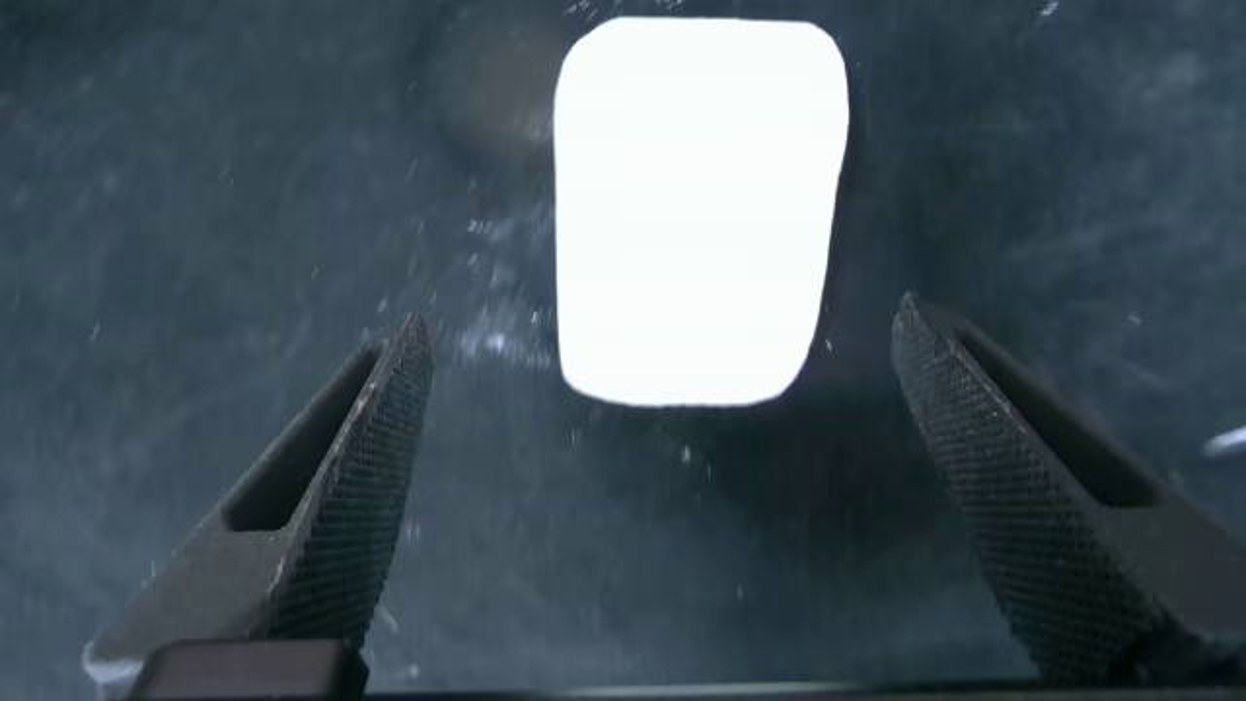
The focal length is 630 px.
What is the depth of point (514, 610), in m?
0.214
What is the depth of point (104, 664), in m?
0.062
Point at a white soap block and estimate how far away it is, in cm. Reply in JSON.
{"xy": [697, 100], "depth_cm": 12.2}
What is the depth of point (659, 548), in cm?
20.0
